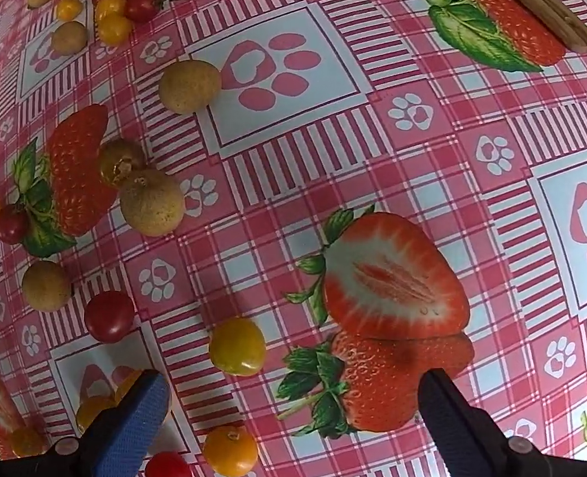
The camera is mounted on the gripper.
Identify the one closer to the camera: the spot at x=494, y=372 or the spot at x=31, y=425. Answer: spot at x=494, y=372
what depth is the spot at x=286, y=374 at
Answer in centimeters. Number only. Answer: 15.4
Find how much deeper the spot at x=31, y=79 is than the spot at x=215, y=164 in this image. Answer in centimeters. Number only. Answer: 3.7
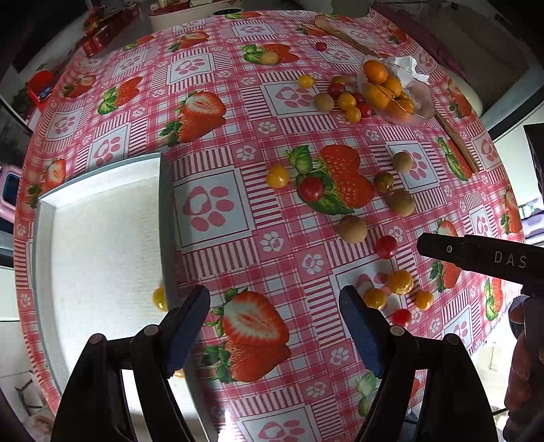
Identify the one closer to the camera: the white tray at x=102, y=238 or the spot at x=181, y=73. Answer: white tray at x=102, y=238
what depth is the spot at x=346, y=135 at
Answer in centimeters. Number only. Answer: 21.7
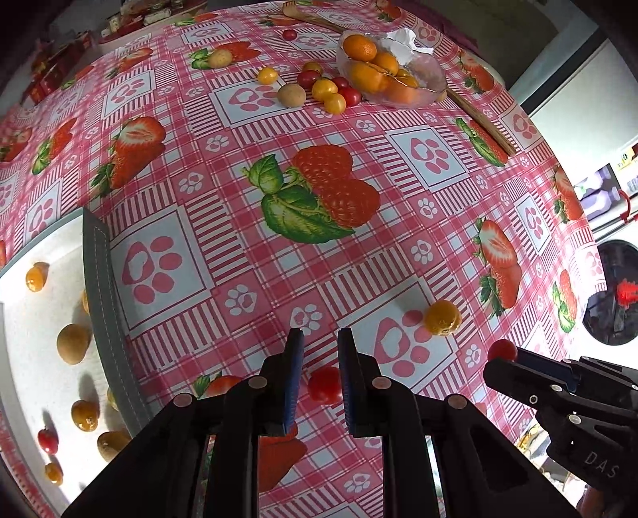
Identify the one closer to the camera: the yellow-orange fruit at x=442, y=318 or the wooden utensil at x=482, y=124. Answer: yellow-orange fruit
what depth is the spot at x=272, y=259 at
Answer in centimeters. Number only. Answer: 15.1
